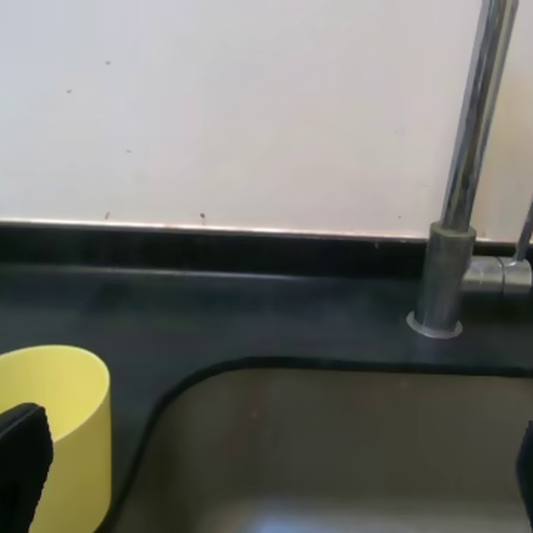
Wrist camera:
**Question:** If an outpainting tool extended the scene outward past the yellow cup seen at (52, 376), away from the faucet, which border would grow, right or left?
A) left B) right
**Answer:** A

**Question:** To drag a selection box from the center of the yellow cup to the center of the faucet in top-origin pixel coordinates, would the y displacement be positive or negative?
A) negative B) positive
**Answer:** A

**Question:** In an image editor, if I drag the yellow cup horizontally until it overlaps the gripper, which direction, left or right, do I drag?
A) right B) left
**Answer:** A

**Question:** Is the horizontal gap from the faucet to the left edge bigger than half the image width?
A) yes B) no
**Answer:** A

**Question:** In a depth visualization where nearer surfaces are drawn brighter, which would appear brighter, the yellow cup or the faucet?
A) the yellow cup B) the faucet
**Answer:** A

**Question:** Would the lens need a shorter focus distance for the faucet than for the yellow cup?
A) no B) yes
**Answer:** A

